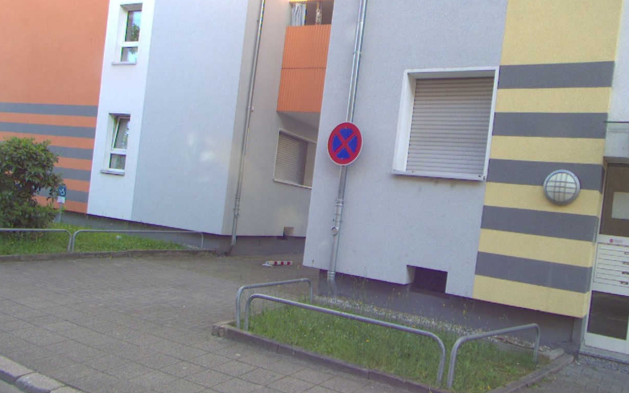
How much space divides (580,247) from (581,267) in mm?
219

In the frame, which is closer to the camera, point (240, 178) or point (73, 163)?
point (240, 178)

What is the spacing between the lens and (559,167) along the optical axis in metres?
5.71

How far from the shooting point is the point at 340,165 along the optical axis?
7.16 metres

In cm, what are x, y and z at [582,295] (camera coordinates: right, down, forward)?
(301, 107, 549)

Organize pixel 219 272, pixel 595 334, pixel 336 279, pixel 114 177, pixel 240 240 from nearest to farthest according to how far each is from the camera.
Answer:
1. pixel 595 334
2. pixel 336 279
3. pixel 219 272
4. pixel 240 240
5. pixel 114 177

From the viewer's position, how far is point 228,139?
12104mm

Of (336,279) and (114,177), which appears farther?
(114,177)

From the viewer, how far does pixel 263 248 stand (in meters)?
13.8

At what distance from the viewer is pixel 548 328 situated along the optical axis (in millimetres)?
5783

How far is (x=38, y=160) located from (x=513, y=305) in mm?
8434

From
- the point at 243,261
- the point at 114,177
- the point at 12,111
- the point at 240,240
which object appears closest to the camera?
the point at 243,261

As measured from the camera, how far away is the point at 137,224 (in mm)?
13567

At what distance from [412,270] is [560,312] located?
1957mm

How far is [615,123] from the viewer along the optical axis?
217 inches

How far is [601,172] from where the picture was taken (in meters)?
5.49

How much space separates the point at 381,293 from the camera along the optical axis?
7047mm

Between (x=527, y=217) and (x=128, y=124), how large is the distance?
11704 millimetres

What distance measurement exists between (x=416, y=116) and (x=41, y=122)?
40.8 ft

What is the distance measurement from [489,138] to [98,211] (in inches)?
440

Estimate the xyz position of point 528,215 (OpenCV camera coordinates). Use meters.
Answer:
(2.53, 0.22, 5.86)

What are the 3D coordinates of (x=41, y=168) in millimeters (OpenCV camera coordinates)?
(-4920, -473, 9649)

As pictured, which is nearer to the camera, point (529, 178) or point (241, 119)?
point (529, 178)
